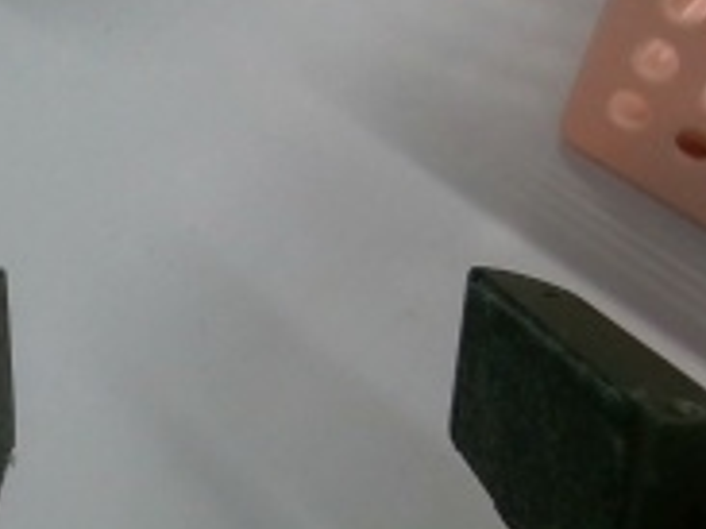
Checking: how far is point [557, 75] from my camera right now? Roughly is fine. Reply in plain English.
The z-distance from the camera to point [557, 75] is 23 centimetres.
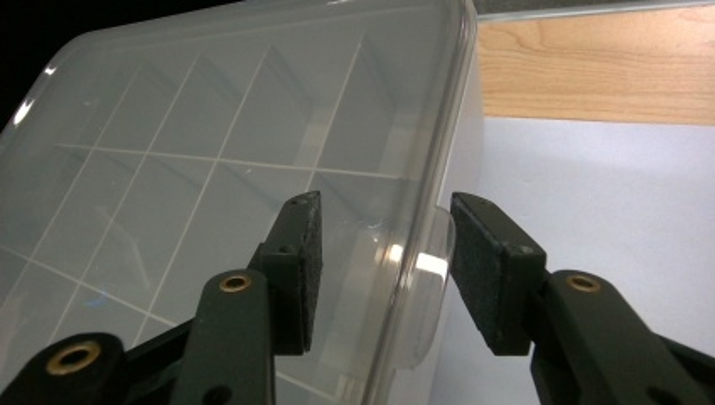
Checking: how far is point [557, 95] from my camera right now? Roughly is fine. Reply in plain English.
The z-distance from the camera to point [557, 95] is 21 centimetres.
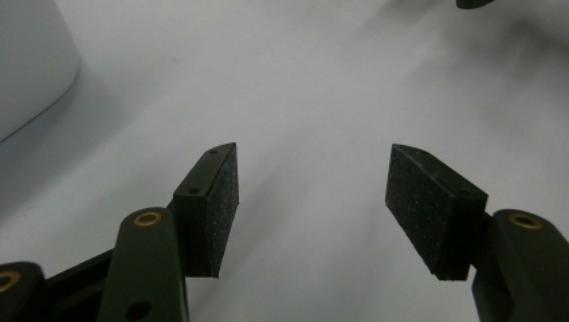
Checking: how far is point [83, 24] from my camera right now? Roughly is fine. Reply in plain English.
The z-distance from the camera to point [83, 24] is 16 centimetres.
